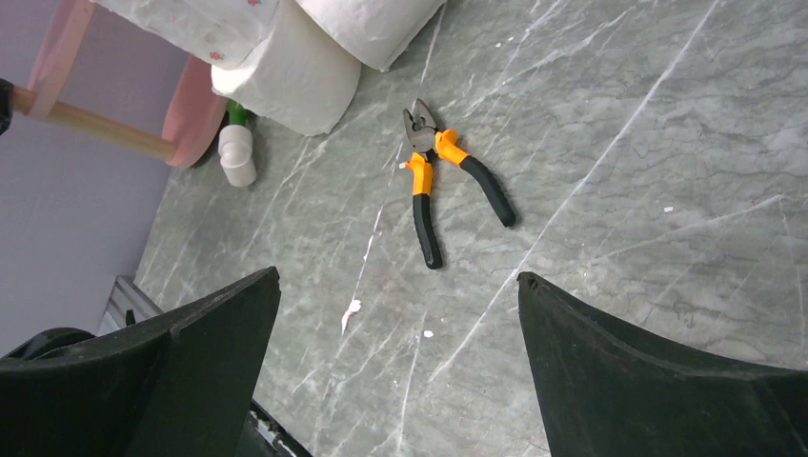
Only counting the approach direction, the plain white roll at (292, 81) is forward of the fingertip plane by 25.7 cm.
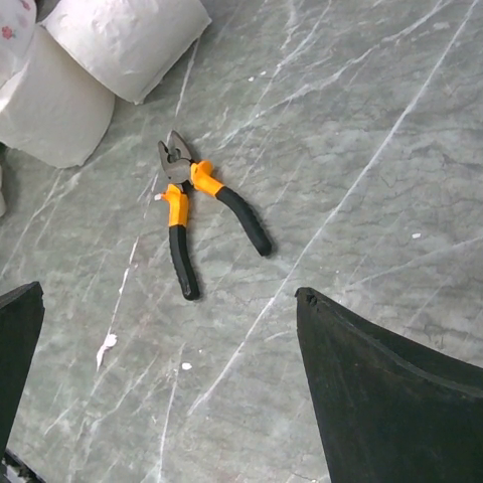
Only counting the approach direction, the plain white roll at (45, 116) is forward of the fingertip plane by 25.5 cm.
